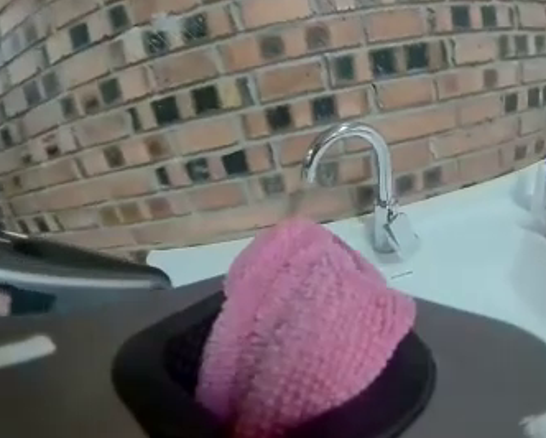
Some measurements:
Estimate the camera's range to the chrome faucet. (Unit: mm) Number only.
388
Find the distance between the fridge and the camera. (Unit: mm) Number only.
not in this picture
